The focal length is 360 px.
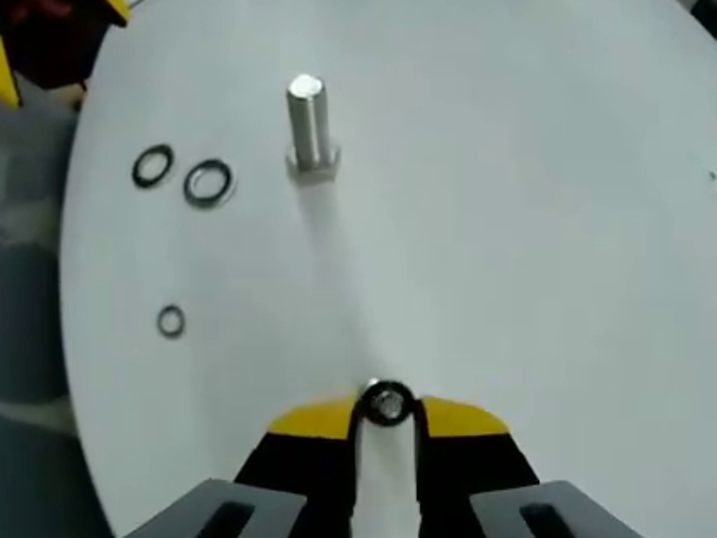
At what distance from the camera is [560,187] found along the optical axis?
0.715ft

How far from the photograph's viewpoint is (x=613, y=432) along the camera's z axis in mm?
164

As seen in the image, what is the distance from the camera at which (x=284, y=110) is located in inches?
9.09

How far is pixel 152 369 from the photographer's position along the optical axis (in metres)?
0.17

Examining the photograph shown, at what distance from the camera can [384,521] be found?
15.2 cm

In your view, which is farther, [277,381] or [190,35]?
[190,35]

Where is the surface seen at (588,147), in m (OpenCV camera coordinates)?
(0.180, -0.093, 0.232)

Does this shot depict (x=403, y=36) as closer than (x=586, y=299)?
No

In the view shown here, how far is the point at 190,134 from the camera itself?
8.80 inches

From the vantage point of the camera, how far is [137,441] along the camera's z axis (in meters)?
0.16

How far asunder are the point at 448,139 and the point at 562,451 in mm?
209

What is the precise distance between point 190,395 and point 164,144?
0.17 m

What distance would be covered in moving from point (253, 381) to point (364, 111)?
0.604 feet

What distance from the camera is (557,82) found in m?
0.26

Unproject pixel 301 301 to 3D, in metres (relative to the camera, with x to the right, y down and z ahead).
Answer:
(-0.030, 0.017, 0.189)

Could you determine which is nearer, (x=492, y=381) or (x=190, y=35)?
(x=492, y=381)

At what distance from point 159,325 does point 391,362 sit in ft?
0.42
